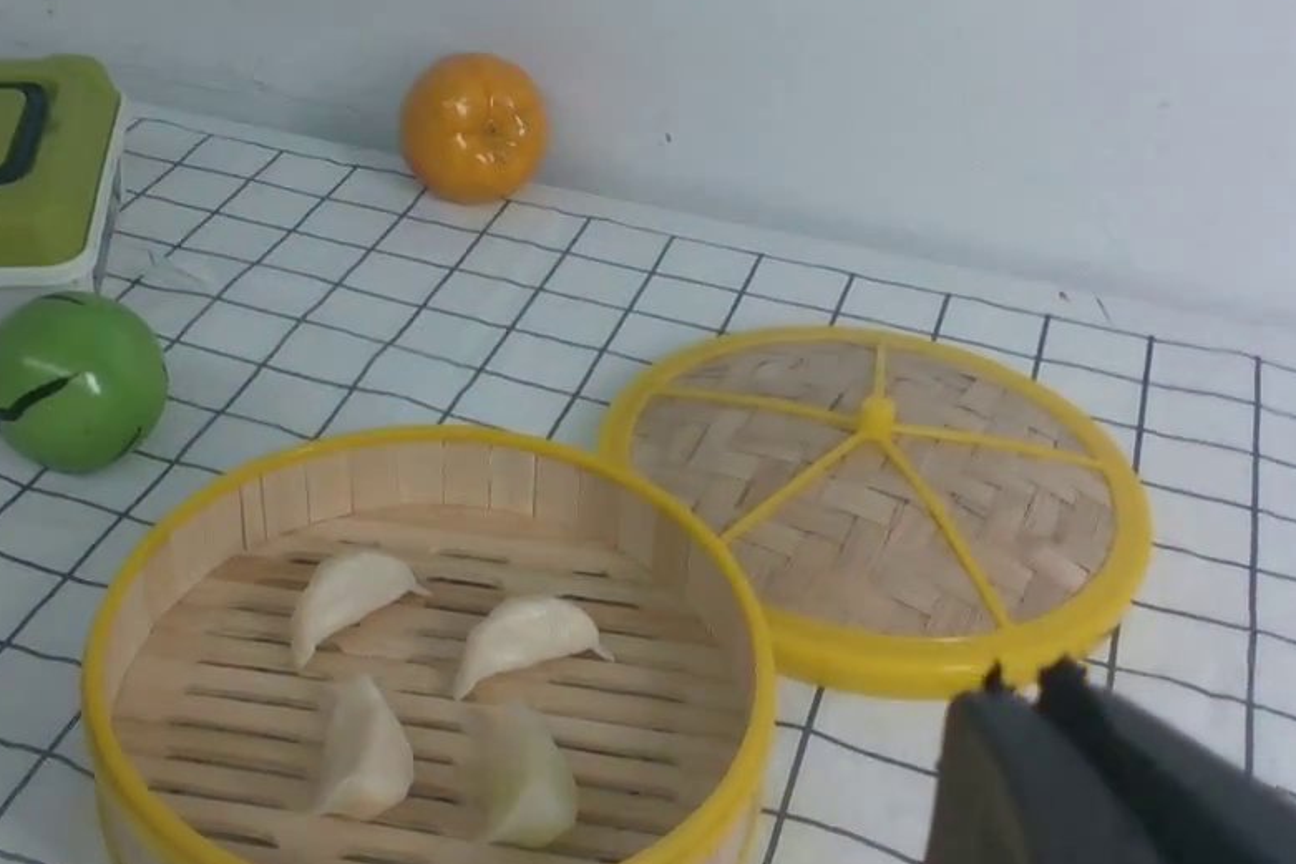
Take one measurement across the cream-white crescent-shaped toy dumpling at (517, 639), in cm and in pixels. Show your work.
Real size ≈ 4.7 cm
Edges: (463, 654), (591, 621)
Size in the image = √((591 − 463)² + (654 − 621)²) = 132 px
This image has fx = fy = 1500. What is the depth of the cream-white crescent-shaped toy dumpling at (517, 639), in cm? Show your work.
Distance = focal length × real size / size in the image = 1500 × 4.7 / 132 = 53.4 cm
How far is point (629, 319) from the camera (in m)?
0.745
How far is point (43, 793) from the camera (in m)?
0.514
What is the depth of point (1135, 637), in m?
0.575
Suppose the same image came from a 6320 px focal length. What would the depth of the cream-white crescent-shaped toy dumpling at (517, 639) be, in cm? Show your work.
Distance = focal length × real size / size in the image = 6320 × 4.7 / 132 = 225.0 cm
